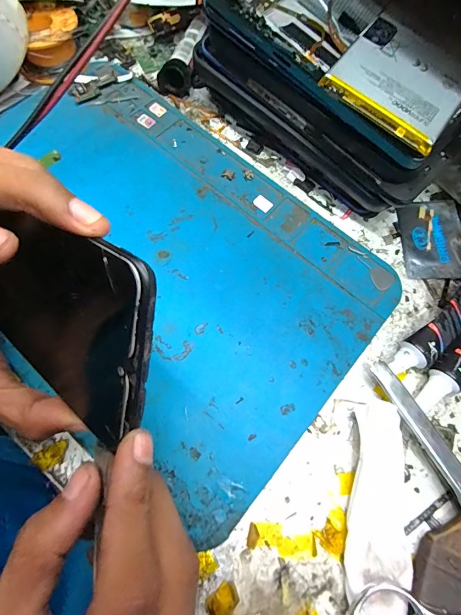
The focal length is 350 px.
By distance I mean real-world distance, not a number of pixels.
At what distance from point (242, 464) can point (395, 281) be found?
144 millimetres

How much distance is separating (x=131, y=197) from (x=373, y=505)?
0.231 meters

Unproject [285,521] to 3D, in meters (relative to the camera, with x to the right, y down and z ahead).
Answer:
(0.028, 0.106, 0.177)

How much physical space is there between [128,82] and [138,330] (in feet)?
0.813

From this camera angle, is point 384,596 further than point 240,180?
No

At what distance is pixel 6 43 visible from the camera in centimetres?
22.3

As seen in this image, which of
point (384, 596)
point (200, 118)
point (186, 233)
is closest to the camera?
point (384, 596)

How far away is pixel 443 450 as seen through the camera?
0.178 meters

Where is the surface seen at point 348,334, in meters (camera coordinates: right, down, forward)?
(0.071, 0.016, 0.209)

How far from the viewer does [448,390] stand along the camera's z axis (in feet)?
0.627

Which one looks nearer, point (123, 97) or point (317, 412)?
point (317, 412)

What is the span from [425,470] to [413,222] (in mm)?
154

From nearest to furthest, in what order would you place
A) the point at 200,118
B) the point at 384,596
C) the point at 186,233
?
the point at 384,596, the point at 186,233, the point at 200,118

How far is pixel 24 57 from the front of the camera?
238 mm

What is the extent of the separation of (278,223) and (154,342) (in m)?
0.112

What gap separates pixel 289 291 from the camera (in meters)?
0.215

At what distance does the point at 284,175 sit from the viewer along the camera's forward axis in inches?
9.73

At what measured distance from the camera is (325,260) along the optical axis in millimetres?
225

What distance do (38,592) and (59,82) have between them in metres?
0.235

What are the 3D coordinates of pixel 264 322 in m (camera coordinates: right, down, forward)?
(0.020, 0.009, 0.208)

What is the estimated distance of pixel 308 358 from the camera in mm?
203

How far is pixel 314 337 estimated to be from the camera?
20.7 cm
